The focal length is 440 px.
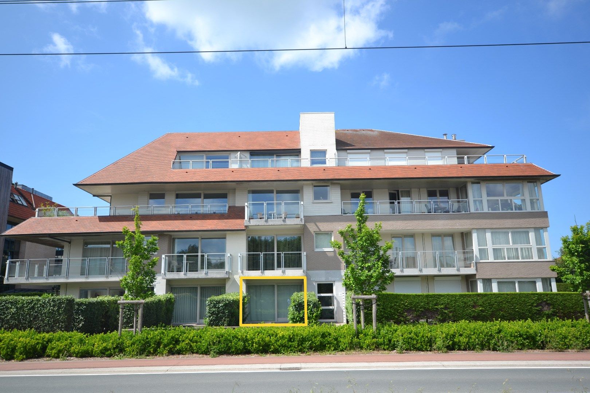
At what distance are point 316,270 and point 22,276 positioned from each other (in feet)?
53.2

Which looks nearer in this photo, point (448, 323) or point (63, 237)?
point (448, 323)

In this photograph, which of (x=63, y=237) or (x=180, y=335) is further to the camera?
(x=63, y=237)

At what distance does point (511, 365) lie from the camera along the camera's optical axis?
466 inches

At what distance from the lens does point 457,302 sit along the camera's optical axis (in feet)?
62.7

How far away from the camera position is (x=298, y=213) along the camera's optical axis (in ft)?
82.4

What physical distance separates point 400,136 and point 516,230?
34.6ft

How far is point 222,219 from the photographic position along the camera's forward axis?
82.7 feet

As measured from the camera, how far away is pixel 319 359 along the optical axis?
12.8m

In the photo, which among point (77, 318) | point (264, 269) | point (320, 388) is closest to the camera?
point (320, 388)

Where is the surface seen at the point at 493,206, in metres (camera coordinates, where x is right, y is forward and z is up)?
(11.59, 25.52, -0.61)

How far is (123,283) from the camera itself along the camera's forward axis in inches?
616

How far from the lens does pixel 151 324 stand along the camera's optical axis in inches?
727

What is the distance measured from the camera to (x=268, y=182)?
1021 inches

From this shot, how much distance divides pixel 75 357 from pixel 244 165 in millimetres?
16696

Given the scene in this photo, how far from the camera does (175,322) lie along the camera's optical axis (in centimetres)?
2398

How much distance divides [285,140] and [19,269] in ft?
58.2

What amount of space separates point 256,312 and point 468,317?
10968 millimetres

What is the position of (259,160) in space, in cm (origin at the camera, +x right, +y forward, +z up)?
(-224, 2755, 226)

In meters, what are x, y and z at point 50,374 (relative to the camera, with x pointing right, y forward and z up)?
(-6.49, 11.59, -4.74)

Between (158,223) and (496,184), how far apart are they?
19.9 metres

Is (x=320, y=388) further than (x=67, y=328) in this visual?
No

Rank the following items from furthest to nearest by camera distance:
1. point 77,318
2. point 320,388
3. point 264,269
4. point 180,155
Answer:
point 180,155, point 264,269, point 77,318, point 320,388
